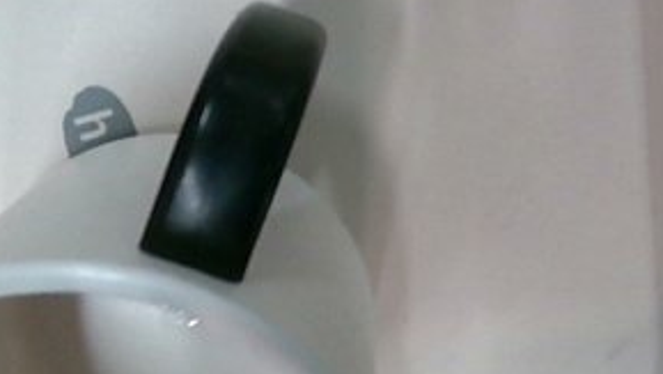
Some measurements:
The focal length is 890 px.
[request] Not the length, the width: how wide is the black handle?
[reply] 1.6 cm
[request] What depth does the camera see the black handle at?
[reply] 12.9 cm
